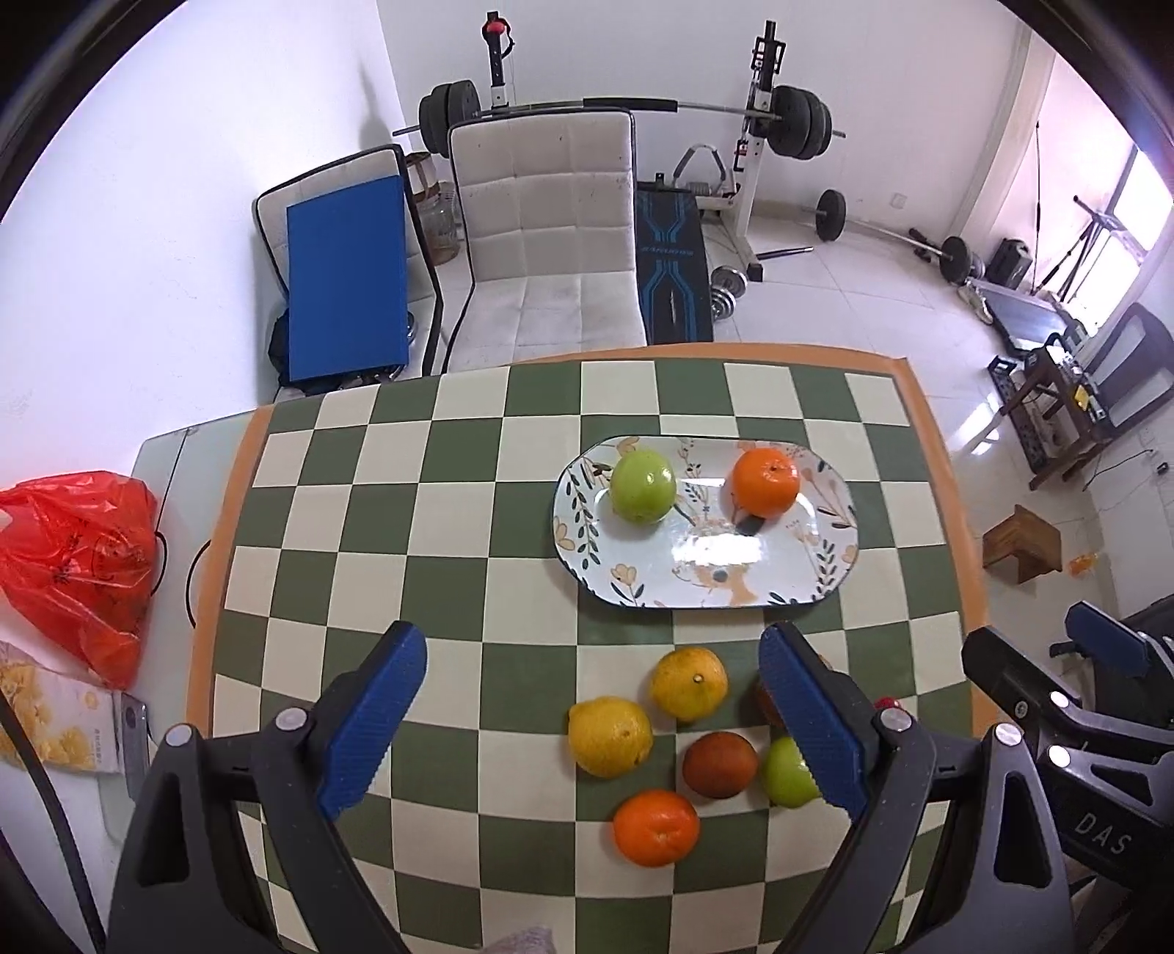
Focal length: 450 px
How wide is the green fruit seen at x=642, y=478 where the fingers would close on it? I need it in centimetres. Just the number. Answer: 5.4
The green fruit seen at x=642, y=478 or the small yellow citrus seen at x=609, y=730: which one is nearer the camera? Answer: small yellow citrus
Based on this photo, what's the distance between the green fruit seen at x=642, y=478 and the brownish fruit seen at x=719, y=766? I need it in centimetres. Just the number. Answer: 23.0
